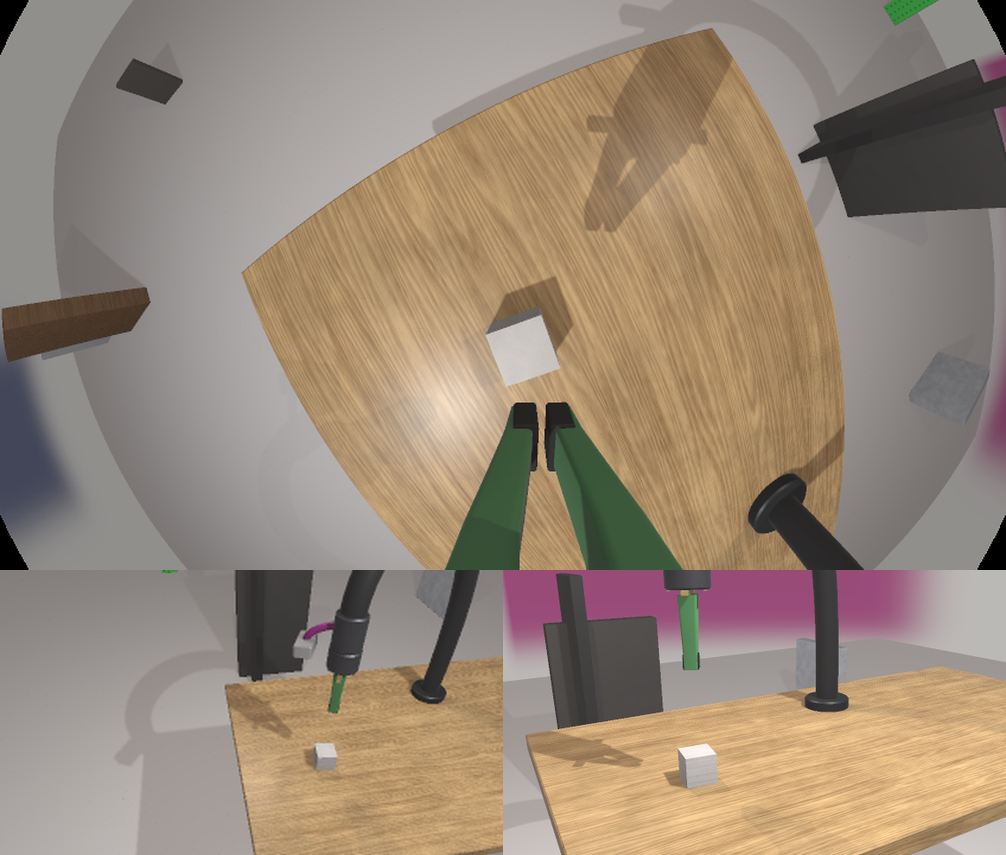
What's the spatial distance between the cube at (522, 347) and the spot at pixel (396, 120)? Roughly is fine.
1.09m.

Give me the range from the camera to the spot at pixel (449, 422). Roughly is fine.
0.30m.

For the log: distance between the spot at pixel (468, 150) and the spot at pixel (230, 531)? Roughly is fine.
2.76m.

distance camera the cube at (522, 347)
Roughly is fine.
0.25m.

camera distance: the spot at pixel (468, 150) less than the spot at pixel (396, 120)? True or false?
True.

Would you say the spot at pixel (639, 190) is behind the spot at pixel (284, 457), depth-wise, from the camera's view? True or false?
False.

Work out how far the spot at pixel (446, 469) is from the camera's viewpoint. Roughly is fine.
0.31m.

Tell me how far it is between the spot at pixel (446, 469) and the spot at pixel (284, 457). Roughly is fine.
1.46m.

